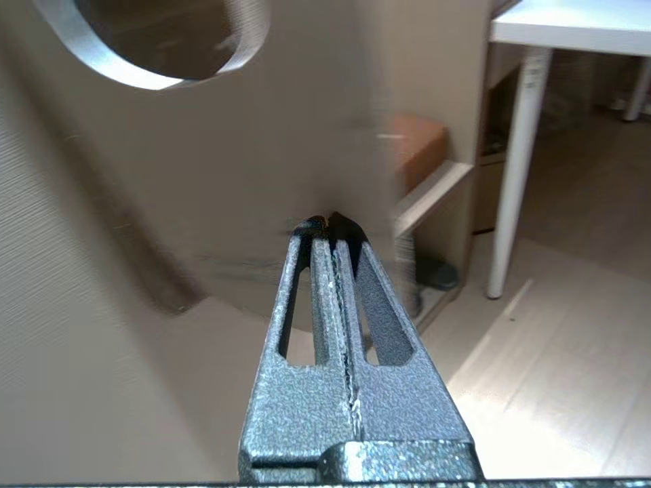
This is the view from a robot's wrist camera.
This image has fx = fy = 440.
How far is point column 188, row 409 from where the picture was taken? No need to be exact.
Depth: 25 cm.

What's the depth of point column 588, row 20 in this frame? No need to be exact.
Depth: 71 cm.

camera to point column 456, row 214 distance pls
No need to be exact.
Around 108 cm.

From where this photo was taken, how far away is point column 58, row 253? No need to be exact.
Close to 16 cm.

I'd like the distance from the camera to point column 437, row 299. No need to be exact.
Approximately 118 cm.

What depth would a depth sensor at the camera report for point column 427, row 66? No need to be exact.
Its depth is about 88 cm.

